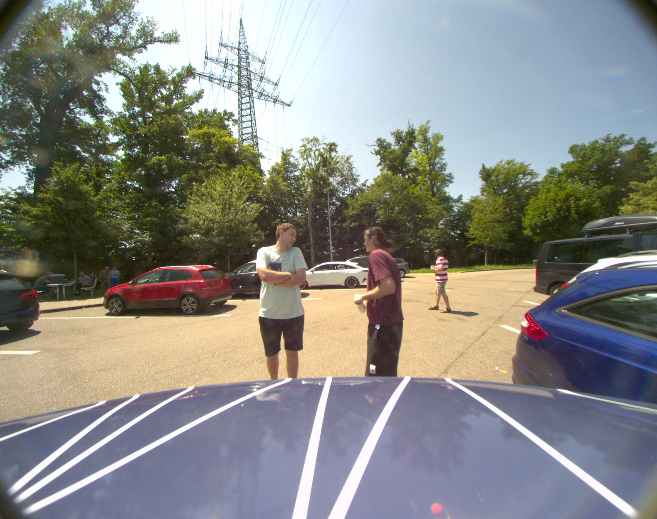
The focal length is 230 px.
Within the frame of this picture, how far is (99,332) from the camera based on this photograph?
588 centimetres

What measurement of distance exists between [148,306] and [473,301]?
1059cm

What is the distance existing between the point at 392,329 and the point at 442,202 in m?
37.2

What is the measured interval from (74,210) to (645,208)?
1311 inches

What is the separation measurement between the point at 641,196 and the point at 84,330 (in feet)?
92.4

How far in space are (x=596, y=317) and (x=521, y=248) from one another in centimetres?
4457

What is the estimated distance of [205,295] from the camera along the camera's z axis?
692 cm

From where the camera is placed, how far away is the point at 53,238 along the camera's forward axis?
1089 cm

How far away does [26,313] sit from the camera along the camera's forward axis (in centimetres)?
538

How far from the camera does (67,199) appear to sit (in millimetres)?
12048

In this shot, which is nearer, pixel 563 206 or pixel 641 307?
pixel 641 307

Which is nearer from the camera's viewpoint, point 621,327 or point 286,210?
point 621,327

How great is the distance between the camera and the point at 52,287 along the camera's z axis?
9.88 m

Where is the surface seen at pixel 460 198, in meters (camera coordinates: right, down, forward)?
(21.63, -10.53, 38.17)

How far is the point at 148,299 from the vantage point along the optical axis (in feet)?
22.8

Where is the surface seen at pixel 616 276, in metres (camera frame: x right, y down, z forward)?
(4.11, 0.20, 3.31)

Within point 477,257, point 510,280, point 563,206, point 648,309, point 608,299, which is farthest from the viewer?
point 477,257

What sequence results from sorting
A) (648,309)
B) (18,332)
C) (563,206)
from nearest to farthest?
(648,309) → (18,332) → (563,206)

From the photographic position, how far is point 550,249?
267 inches

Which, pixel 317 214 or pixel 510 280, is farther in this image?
pixel 317 214

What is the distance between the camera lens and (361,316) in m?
1.89

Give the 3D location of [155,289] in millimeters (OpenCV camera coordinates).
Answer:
(-5265, 811, 6960)

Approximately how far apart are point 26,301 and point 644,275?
11573 millimetres
